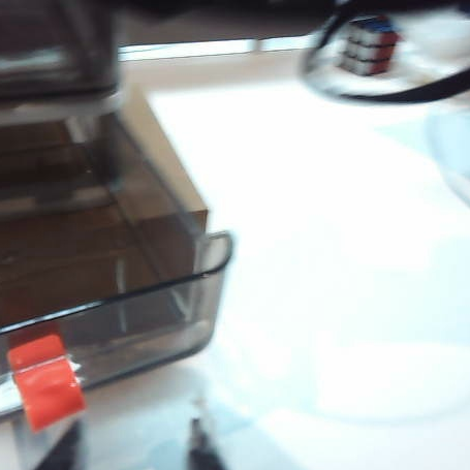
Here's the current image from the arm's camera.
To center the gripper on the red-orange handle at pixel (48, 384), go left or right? For the red-orange handle at pixel (48, 384), it's left.
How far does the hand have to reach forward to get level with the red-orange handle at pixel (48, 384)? Looks like 2.7 cm.
